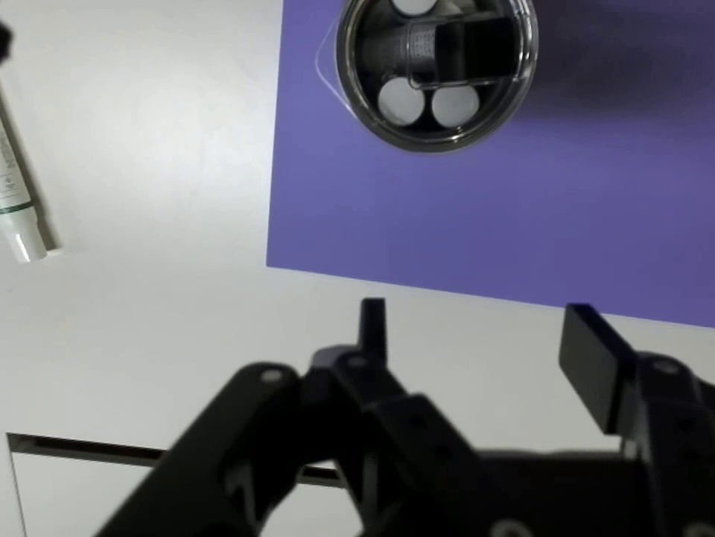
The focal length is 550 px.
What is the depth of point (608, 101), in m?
0.336
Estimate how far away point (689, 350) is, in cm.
40.7
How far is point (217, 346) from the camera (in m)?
0.409
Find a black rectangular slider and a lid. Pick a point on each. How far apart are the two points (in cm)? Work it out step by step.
Black rectangular slider: pixel (476, 49), depth ≈ 23.6 cm
Lid: pixel (435, 142), depth ≈ 25.4 cm
Gap in the image plane ≈ 3.9 cm
Depth gap = 25.4 - 23.6 = 1.8 cm
Total distance = sqrt(gap in the image plane^2 + depth gap^2) = sqrt(3.9^2 + 1.8^2) = 4.3 cm
